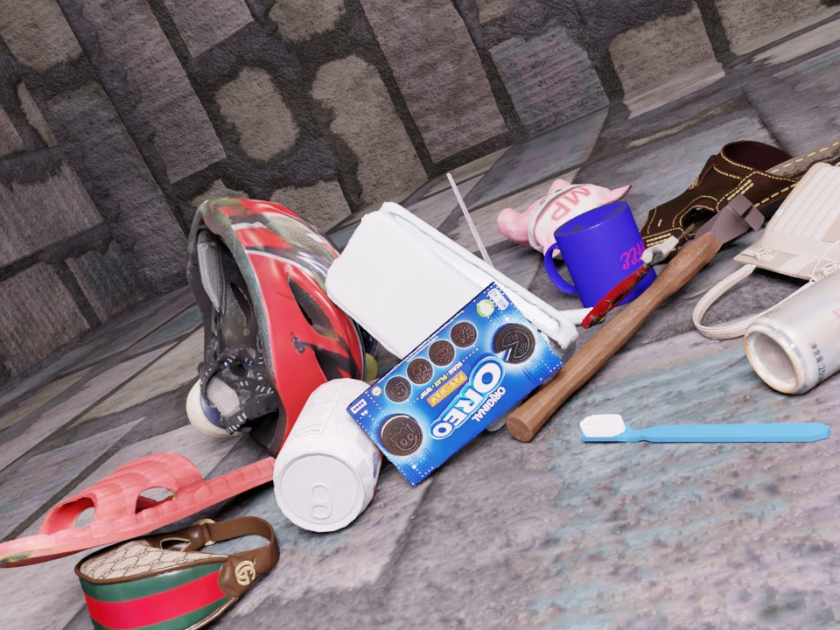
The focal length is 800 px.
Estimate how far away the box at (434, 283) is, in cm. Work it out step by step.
Edges: (351, 238), (563, 358)
Actual span parallel to the image plane: about 20.7 cm
Span in pixels = sqrt((563 - 351)^2 + (358 - 238)^2) = 244 px
Depth = focal length * actual span / span in pixels = 800 * 20.7 / 244 = 67.9 cm
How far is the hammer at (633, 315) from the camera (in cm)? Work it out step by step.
Edges: (509, 432), (753, 206)
Actual span parallel to the image plane: about 28.0 cm
Span in pixels = sqrt((753 - 509)^2 + (432 - 206)^2) = 333 px
Depth = focal length * actual span / span in pixels = 800 * 28.0 / 333 = 67.3 cm
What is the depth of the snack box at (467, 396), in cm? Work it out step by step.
Edges: (382, 453), (533, 324)
Actual span parallel to the image plane: about 15.1 cm
Span in pixels = sqrt((533 - 382)^2 + (453 - 324)^2) = 199 px
Depth = focal length * actual span / span in pixels = 800 * 15.1 / 199 = 60.7 cm
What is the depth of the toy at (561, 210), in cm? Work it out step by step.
Edges: (498, 228), (629, 186)
Actual span parallel to the image plane: about 18.2 cm
Span in pixels = sqrt((629 - 498)^2 + (228 - 186)^2) = 138 px
Depth = focal length * actual span / span in pixels = 800 * 18.2 / 138 = 105.5 cm
